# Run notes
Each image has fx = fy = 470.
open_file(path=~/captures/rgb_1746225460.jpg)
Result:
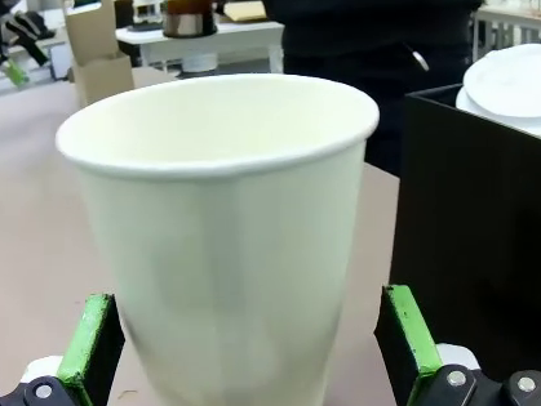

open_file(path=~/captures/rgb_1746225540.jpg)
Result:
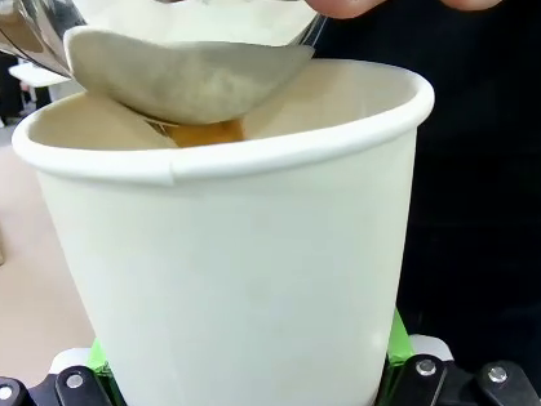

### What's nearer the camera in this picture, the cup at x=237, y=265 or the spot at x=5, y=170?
The cup at x=237, y=265.

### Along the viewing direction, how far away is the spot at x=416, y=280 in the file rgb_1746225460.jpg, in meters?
0.245 m.

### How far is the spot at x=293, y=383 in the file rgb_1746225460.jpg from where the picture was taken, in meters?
0.120 m.

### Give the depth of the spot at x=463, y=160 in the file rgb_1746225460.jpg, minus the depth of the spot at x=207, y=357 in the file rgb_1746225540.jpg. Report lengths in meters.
0.121 m.

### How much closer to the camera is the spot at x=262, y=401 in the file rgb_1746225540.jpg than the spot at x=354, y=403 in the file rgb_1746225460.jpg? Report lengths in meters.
0.146 m.

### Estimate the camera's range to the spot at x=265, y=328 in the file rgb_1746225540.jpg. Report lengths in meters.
0.071 m.

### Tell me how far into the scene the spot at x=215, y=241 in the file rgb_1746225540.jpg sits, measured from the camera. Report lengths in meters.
0.063 m.

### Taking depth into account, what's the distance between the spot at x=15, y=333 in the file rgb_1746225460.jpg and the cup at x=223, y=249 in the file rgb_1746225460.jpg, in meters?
0.253 m.

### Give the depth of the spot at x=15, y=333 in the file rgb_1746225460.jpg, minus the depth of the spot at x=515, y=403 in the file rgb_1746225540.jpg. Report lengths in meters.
0.191 m.

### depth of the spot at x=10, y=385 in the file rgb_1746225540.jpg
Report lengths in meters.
0.086 m.

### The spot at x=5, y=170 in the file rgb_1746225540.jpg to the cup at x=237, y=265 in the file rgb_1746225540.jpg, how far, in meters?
0.696 m.

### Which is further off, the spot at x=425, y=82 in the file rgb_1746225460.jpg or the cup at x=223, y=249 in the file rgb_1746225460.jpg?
The spot at x=425, y=82 in the file rgb_1746225460.jpg.

